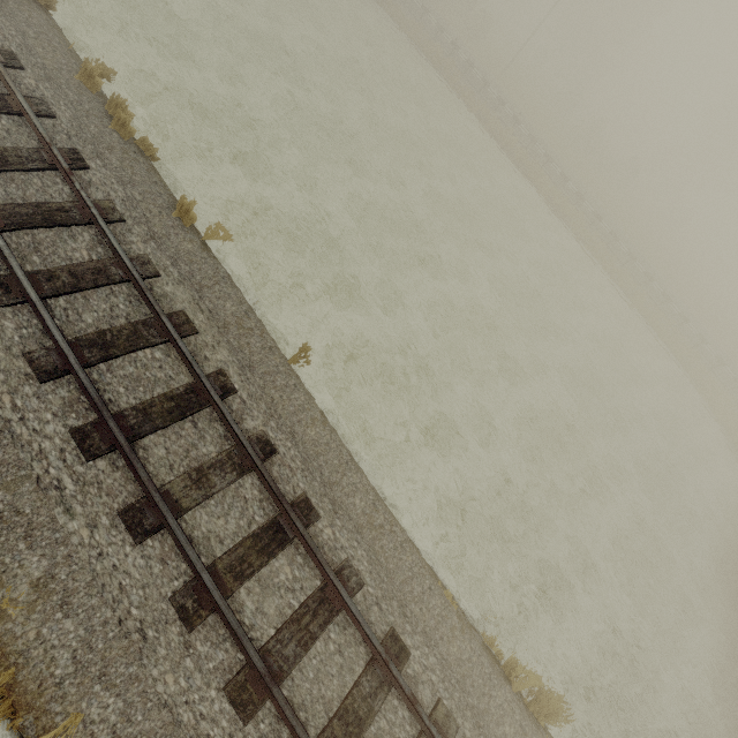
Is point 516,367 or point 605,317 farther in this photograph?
point 605,317

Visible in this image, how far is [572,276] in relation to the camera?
23.4 metres

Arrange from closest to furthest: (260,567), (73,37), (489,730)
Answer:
(260,567) < (489,730) < (73,37)

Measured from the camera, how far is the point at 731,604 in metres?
14.4

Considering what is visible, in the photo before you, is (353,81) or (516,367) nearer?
(516,367)

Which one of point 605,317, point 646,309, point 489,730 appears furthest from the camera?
point 646,309

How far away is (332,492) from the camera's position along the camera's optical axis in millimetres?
7309

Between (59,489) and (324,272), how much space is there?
28.6 feet

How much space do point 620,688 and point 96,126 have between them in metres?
19.2

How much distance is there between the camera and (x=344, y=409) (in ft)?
32.1

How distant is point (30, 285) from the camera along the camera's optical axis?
5863 mm

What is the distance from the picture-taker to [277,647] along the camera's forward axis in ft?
18.1

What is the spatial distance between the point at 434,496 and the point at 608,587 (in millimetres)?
6839

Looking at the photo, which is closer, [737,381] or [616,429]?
[616,429]

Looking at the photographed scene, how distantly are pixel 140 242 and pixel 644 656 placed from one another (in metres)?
17.1

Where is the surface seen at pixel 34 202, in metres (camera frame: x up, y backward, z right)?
(3.02, -6.68, -6.07)

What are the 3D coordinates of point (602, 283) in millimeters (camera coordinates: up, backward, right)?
(6009, -25812, 16334)

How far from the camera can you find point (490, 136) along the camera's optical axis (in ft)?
89.6

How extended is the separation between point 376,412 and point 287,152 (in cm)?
1048

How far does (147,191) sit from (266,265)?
329 centimetres

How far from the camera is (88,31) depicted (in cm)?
1132
